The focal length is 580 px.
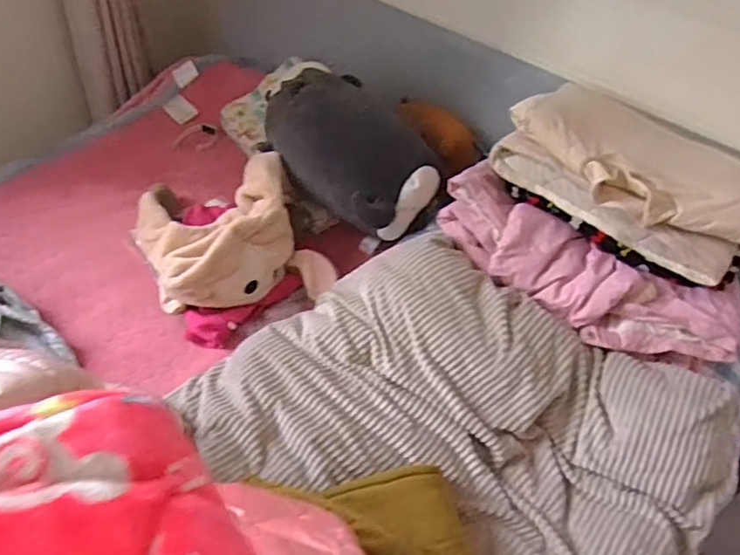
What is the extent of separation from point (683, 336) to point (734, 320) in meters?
0.074

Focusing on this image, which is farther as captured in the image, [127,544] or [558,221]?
[558,221]

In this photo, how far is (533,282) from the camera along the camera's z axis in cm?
98.2

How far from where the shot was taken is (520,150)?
0.996 m

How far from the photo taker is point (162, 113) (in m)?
1.407

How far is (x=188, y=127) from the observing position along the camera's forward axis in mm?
1385

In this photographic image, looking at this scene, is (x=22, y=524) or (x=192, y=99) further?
(x=192, y=99)

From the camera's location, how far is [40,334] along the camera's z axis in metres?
0.962

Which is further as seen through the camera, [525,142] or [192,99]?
[192,99]

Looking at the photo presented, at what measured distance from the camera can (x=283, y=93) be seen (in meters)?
1.138

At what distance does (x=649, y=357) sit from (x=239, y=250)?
702mm

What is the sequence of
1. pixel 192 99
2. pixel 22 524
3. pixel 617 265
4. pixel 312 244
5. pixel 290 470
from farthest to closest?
pixel 192 99 > pixel 312 244 > pixel 617 265 > pixel 290 470 > pixel 22 524

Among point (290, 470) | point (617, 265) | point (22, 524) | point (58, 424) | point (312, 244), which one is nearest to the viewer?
point (22, 524)

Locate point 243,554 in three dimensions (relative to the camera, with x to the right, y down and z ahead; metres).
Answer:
(-0.073, 0.161, 0.337)

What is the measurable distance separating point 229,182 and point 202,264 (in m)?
0.369

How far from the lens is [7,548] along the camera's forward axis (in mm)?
286

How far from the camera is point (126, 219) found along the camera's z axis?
123.1cm

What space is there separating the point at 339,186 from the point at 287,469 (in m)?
0.507

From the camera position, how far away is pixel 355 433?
87.5 centimetres

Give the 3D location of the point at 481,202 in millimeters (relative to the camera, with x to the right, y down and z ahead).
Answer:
(194, -131, 1034)

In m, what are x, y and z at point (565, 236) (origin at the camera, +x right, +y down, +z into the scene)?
(0.333, -0.071, 1.010)

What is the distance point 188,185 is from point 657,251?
0.941 m

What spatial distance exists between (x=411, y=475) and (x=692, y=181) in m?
0.652
